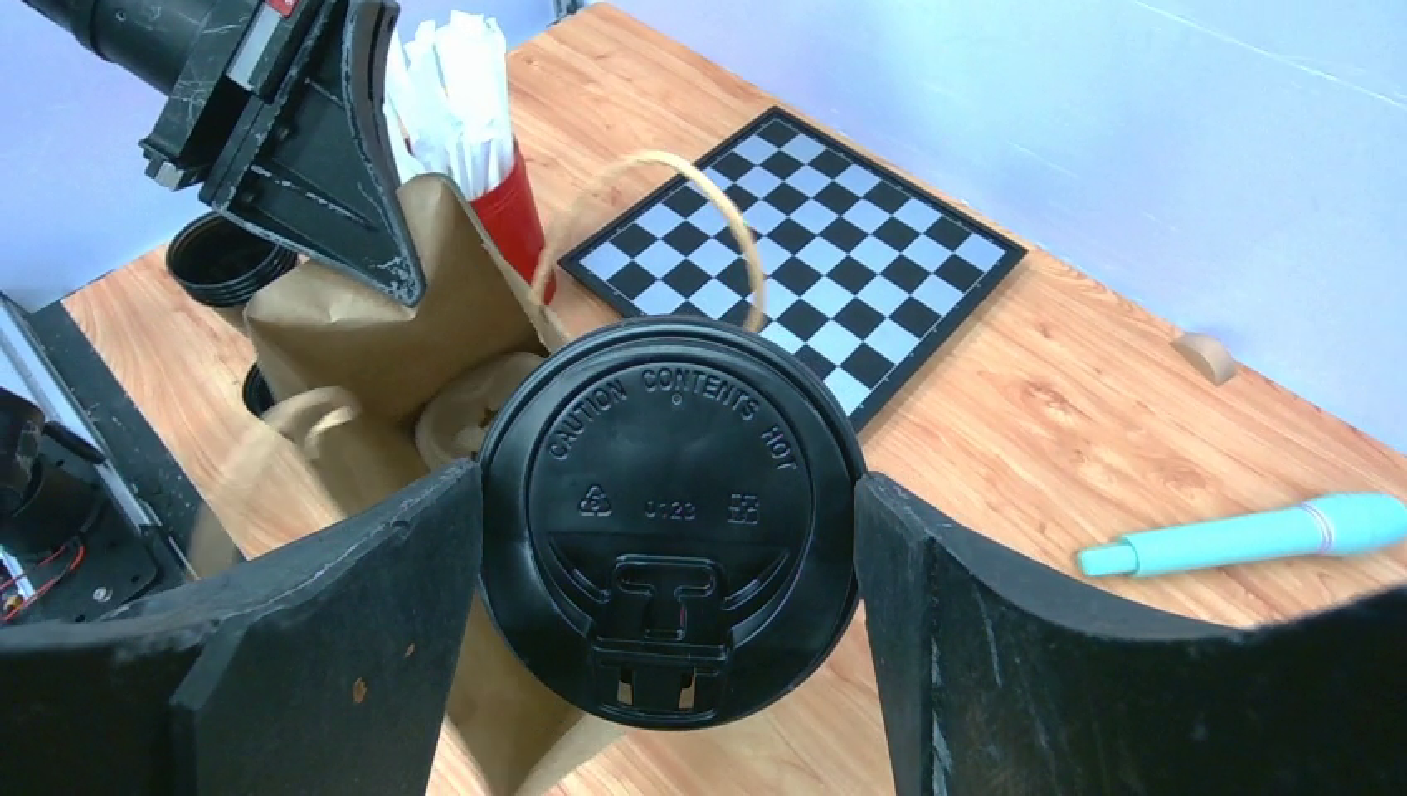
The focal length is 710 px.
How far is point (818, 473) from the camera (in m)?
0.142
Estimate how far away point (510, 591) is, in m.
0.140
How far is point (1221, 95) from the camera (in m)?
0.511
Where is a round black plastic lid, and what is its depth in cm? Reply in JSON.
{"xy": [671, 460], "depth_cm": 14.3}
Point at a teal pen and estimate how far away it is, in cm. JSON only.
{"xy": [1346, 523], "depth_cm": 50.3}
